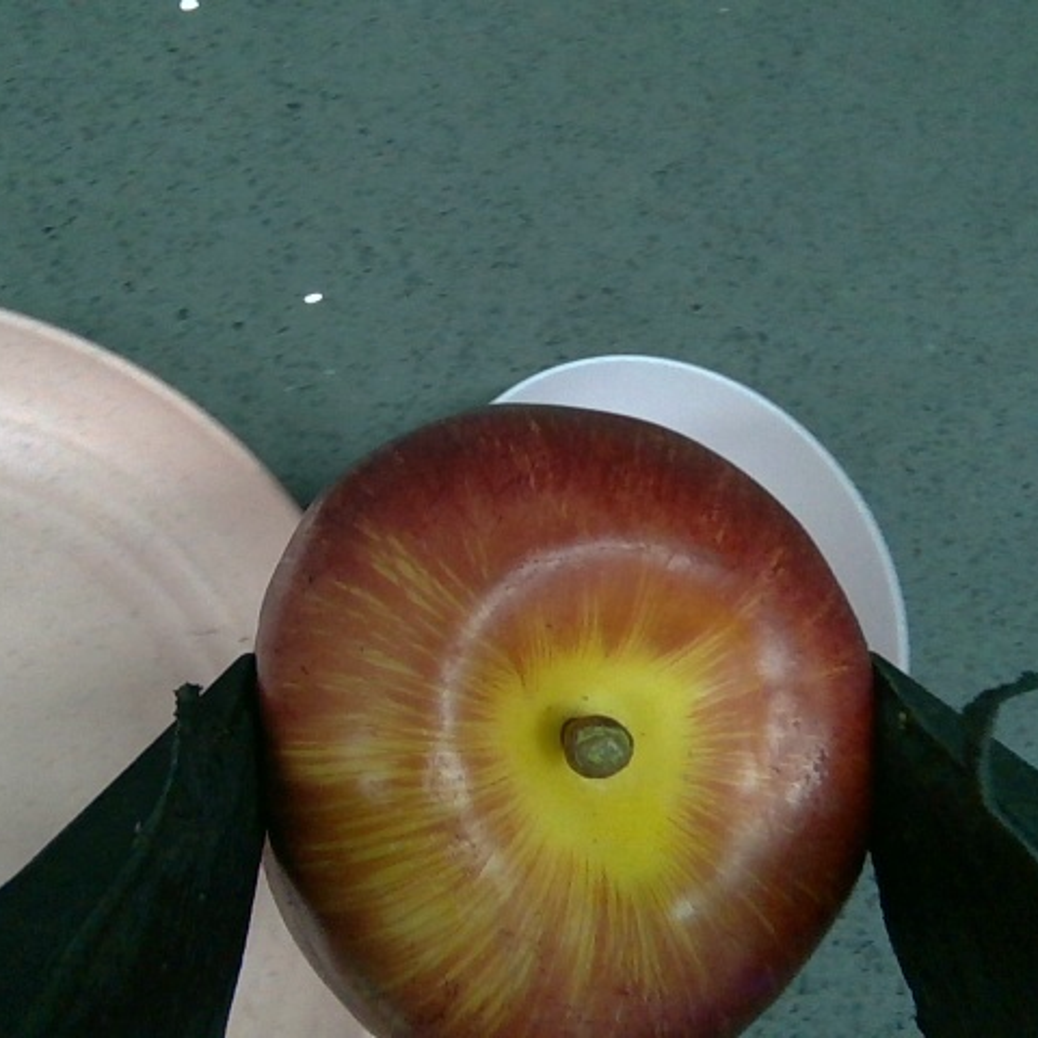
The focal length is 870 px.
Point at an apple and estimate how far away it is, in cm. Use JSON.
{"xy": [567, 671], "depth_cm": 8.6}
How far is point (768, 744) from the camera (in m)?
0.086
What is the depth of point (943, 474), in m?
0.287
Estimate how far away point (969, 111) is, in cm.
36.3
